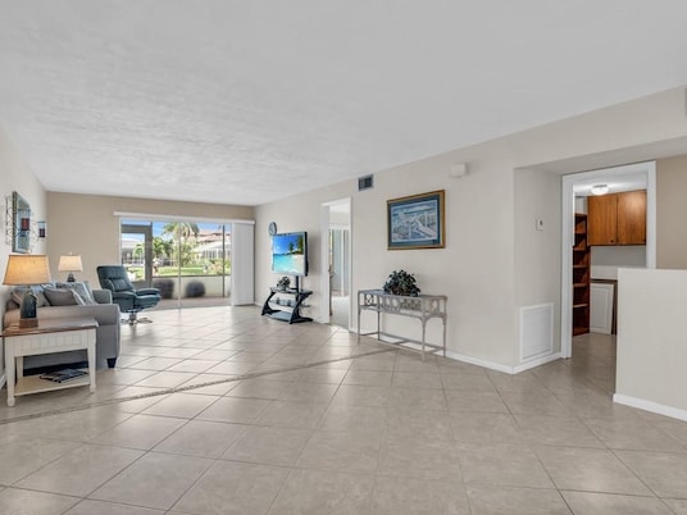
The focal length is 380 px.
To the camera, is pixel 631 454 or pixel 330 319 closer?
pixel 631 454

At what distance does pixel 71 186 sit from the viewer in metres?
6.73

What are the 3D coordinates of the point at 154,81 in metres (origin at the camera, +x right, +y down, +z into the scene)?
(-1.30, -1.21, 2.65)

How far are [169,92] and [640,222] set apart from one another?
19.9 feet

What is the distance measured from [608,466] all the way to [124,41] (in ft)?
11.8

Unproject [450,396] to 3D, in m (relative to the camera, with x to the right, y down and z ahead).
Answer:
(0.90, 1.17, 3.18)

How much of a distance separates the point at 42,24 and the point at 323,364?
11.4 feet

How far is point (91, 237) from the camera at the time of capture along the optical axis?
7.48 meters

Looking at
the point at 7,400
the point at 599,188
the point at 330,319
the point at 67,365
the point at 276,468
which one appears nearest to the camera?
the point at 276,468

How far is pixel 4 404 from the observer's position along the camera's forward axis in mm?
3035

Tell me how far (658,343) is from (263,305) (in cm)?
670

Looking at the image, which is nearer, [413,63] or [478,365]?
[413,63]

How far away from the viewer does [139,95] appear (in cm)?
288

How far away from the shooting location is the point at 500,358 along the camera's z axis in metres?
3.88

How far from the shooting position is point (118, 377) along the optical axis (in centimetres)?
373

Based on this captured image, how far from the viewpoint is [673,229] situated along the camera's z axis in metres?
3.36

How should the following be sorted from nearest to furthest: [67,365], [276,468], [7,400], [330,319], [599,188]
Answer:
1. [276,468]
2. [7,400]
3. [67,365]
4. [599,188]
5. [330,319]

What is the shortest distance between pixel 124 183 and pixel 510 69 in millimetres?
6124

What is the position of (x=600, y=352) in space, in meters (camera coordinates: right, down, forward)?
(3.10, 1.15, 4.56)

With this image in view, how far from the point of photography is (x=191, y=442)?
2423mm

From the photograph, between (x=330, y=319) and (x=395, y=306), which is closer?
(x=395, y=306)

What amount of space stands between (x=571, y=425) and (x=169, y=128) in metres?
4.11

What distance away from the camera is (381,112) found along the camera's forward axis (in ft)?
10.6
